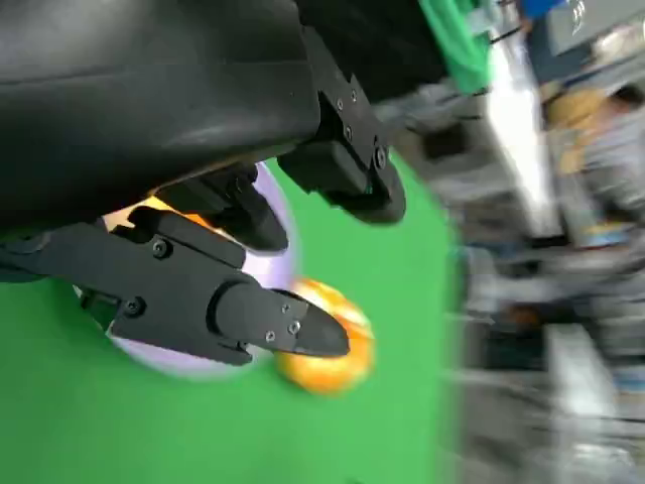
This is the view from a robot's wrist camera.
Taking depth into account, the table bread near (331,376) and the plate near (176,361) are 14.6 cm apart.
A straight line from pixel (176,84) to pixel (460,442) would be 241.0 cm long.
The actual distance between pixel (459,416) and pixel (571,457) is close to 106.5 cm.
